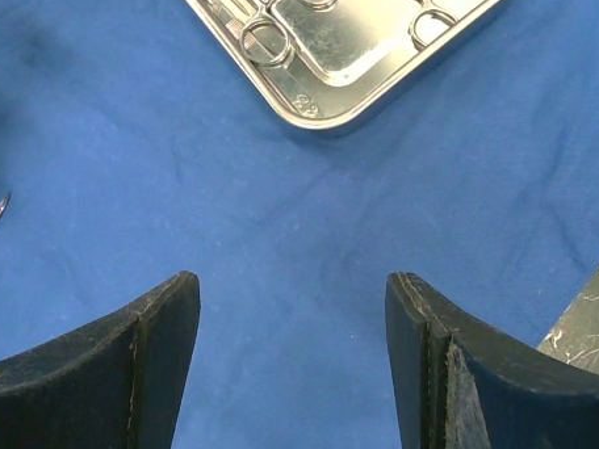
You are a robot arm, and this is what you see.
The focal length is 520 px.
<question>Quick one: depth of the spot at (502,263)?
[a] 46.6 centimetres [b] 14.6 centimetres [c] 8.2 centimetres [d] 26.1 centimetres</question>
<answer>d</answer>
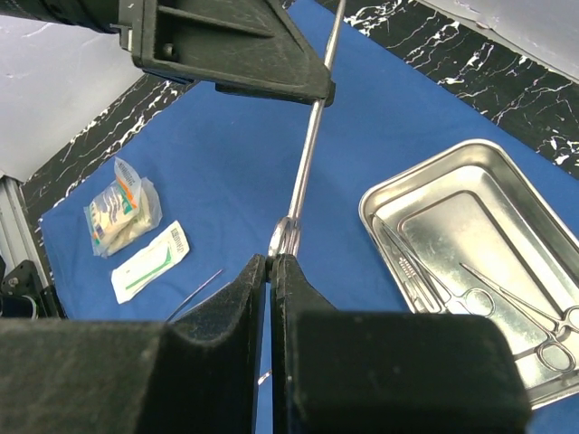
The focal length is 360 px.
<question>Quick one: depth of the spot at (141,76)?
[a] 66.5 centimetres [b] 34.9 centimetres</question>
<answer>a</answer>
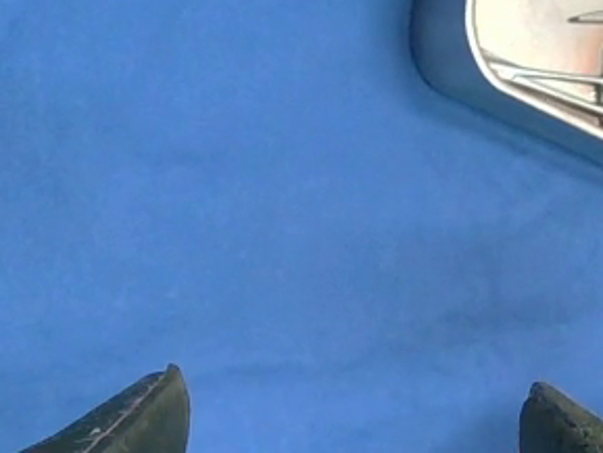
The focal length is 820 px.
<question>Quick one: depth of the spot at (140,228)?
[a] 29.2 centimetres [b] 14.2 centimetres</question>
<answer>a</answer>
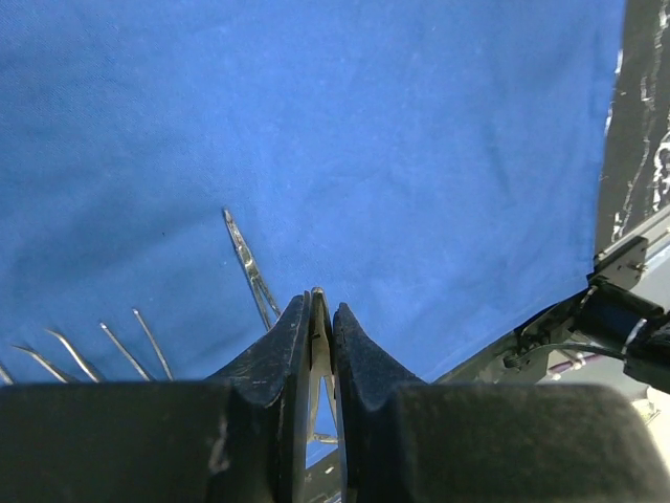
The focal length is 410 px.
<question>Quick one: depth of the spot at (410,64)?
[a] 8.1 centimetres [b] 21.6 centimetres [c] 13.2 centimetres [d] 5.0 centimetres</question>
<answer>b</answer>
